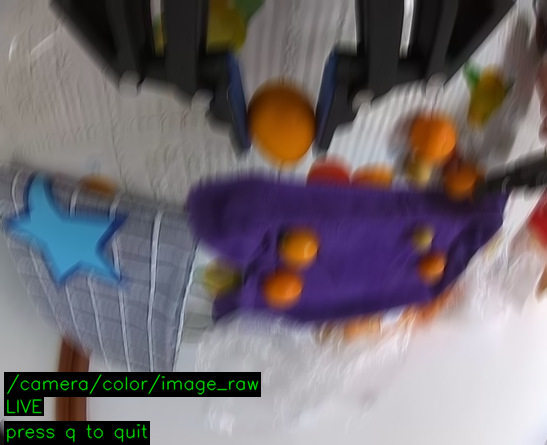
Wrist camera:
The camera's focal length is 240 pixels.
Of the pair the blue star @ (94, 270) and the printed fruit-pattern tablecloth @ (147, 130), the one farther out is the blue star.
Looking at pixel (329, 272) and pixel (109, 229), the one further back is pixel (329, 272).
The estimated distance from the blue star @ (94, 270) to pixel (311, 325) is 286 mm.
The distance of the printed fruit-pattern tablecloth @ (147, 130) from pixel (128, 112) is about 20 mm.
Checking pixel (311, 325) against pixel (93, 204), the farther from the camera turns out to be pixel (311, 325).
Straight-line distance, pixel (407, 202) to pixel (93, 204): 268 mm.
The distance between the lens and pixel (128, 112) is 132 mm.
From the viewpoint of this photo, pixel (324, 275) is 284 mm away.
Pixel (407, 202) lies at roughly 196 mm from the camera.
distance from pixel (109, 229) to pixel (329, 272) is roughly 236 mm
